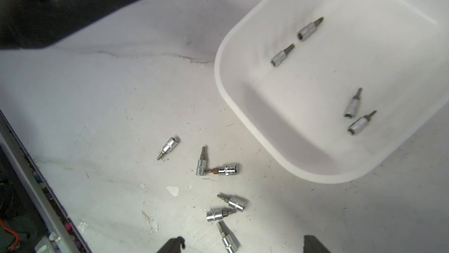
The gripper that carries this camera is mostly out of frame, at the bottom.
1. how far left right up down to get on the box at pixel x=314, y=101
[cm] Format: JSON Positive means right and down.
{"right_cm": 8.6, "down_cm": -4.4}
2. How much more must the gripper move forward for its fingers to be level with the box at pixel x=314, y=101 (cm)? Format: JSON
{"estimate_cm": 14.0}
